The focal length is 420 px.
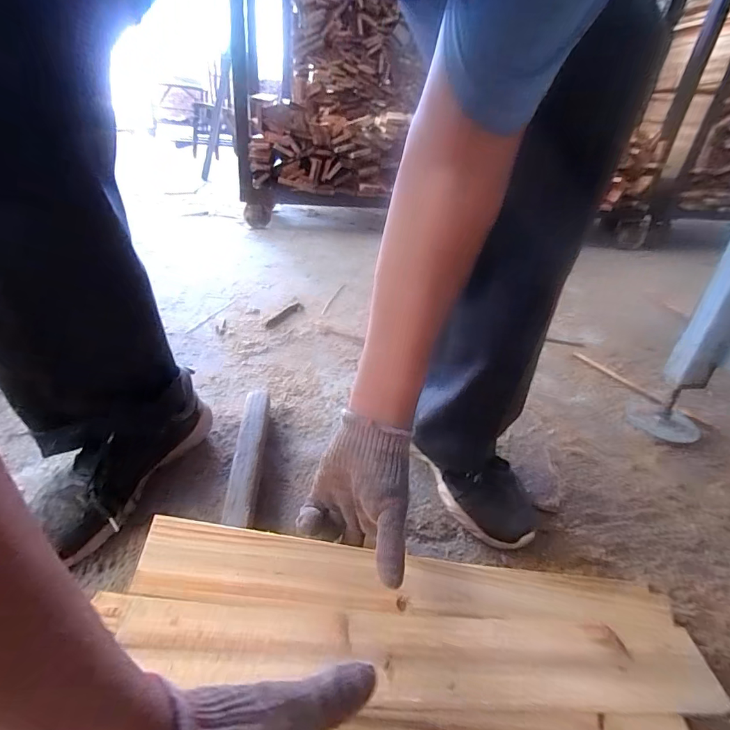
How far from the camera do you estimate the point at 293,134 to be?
156.6 centimetres

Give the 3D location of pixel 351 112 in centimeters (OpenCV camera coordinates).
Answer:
(-7.0, -135.2, 223.1)

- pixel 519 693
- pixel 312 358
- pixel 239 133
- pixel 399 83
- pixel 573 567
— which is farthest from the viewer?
pixel 399 83

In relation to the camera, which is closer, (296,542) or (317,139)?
(296,542)

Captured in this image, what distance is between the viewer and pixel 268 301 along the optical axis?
1067 millimetres

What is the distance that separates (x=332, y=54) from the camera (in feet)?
6.92

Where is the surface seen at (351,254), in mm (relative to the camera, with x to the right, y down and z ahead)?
(-46, -391, 1476)

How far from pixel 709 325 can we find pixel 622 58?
472mm

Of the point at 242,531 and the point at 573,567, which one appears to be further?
the point at 573,567

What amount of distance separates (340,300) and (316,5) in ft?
5.97

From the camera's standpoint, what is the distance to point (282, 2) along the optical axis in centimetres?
214.3

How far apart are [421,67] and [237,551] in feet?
8.00

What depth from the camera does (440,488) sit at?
0.56 metres

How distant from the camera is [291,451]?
24.46 inches

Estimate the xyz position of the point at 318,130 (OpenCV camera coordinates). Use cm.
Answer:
(-17.2, -87.1, 154.3)

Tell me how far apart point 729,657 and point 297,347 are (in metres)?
0.77

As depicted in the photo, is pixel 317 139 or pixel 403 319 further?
pixel 317 139

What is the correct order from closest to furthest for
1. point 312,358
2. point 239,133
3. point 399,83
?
point 312,358 < point 239,133 < point 399,83

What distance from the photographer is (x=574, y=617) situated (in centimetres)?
39.2

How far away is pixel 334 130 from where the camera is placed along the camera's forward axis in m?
1.55

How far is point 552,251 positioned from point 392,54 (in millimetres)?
2280

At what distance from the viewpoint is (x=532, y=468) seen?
62.3cm

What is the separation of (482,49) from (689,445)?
0.74m
